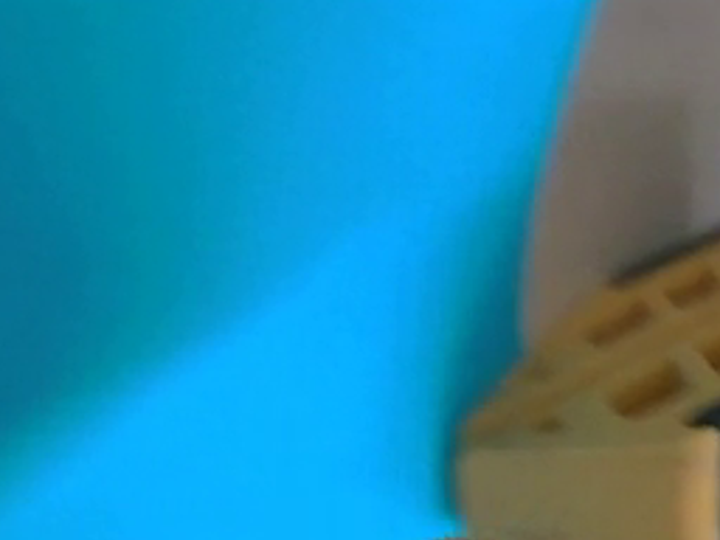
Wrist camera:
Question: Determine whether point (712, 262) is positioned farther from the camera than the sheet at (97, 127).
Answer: Yes

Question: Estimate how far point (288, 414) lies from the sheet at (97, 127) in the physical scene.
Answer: 42 millimeters

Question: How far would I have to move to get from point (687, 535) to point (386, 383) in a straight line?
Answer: 41 millimeters

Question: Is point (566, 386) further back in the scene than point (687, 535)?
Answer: Yes

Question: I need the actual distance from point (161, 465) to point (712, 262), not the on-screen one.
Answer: 84 millimeters

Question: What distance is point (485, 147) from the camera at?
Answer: 146 millimeters

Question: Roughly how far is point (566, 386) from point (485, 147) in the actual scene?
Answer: 34 millimeters

